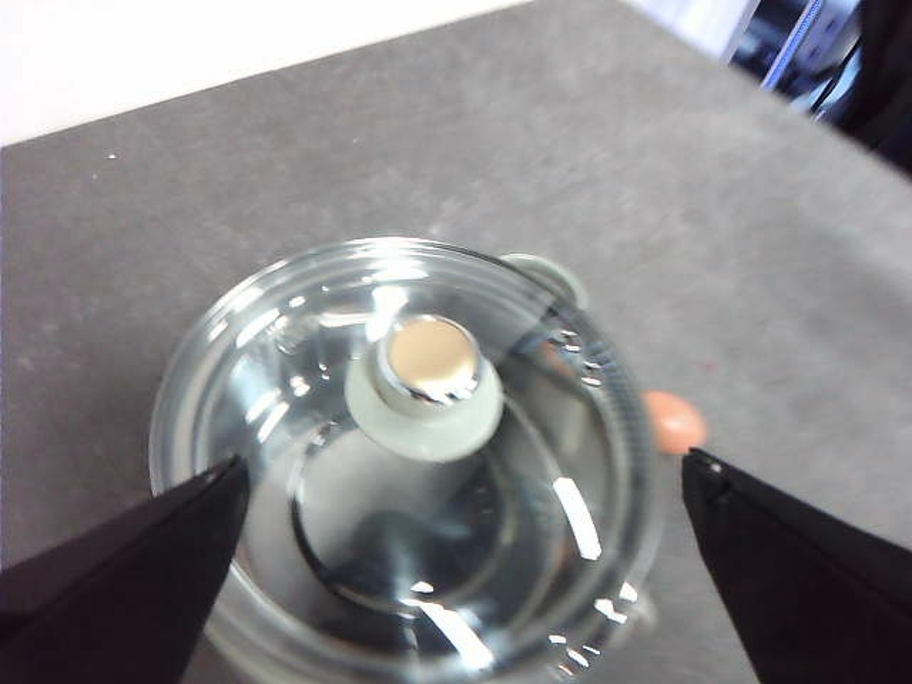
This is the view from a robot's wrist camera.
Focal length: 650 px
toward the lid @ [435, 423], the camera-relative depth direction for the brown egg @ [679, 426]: closer
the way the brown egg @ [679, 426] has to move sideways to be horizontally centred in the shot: left.
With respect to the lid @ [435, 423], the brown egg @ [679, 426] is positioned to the right in the frame.
